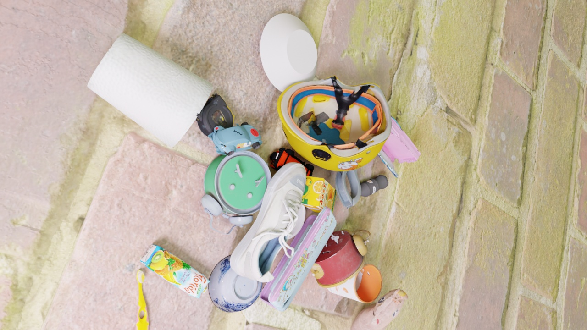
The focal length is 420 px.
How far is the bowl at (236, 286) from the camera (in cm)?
81.5
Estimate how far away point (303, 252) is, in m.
0.809
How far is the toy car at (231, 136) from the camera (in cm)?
78.6
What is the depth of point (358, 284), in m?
0.897
